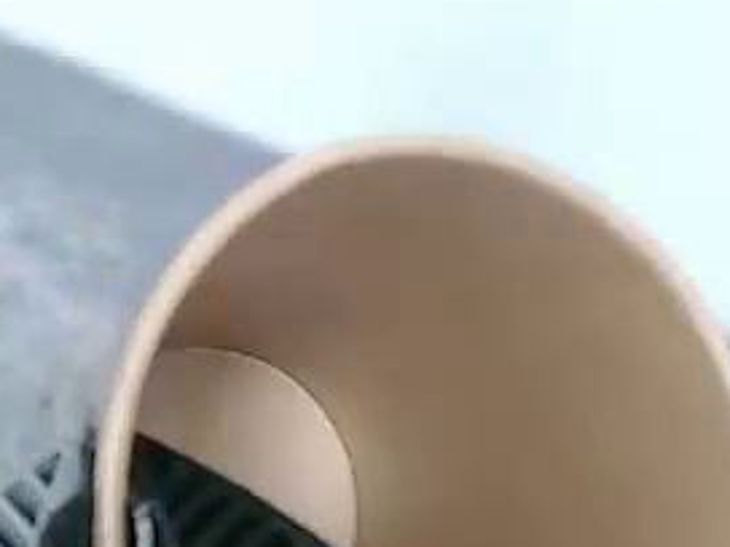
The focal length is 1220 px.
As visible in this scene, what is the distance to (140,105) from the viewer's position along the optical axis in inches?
20.20

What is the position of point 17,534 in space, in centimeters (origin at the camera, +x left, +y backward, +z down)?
(3.2, -10.9, 2.4)

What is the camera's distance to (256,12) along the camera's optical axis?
500 millimetres

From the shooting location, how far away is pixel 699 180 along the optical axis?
20.59 inches

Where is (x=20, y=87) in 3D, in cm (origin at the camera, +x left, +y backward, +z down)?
(14.0, -48.8, -7.7)

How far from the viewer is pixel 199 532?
4.51 inches

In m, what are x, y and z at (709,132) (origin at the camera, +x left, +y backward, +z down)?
(-0.133, -0.502, -0.055)

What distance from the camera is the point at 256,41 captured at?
0.51 metres

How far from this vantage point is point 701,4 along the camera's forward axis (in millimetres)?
454

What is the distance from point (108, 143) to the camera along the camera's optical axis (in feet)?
1.63

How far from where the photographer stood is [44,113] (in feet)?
1.60

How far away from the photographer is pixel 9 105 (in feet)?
1.58
